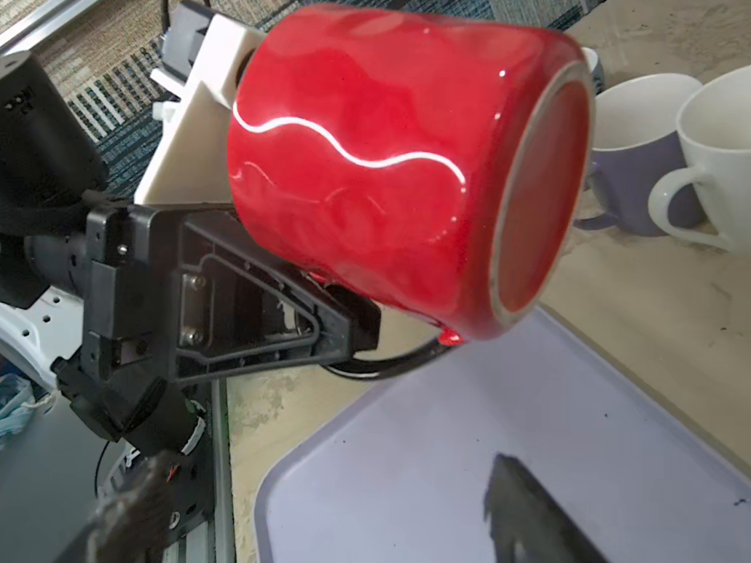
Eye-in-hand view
If you push the handle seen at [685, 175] sideways from its left side, as seen from the camera, does it move away from the gripper or toward the gripper?
Away from the gripper.
Would a robot be mistaken if it reported that the handle appears right of the red mug in the camera image?
No.
